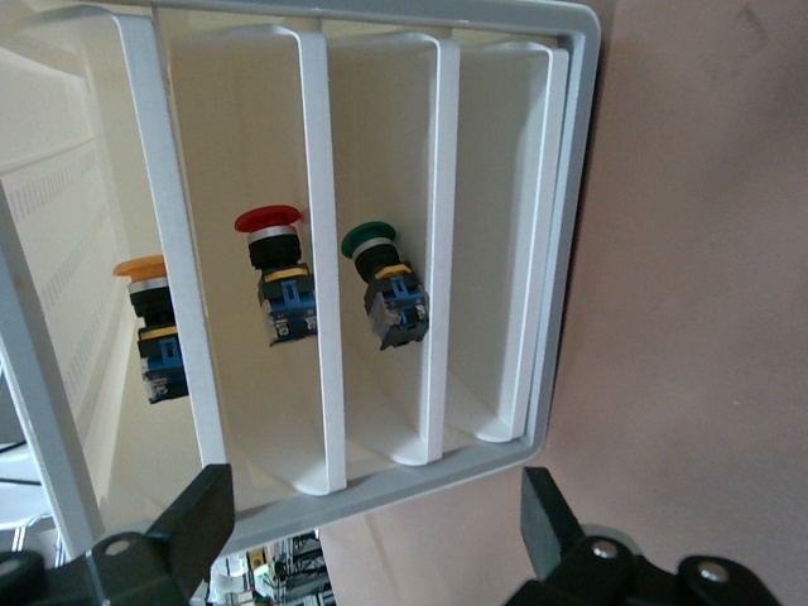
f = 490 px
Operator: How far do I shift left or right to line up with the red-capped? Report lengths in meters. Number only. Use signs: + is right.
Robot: -0.065
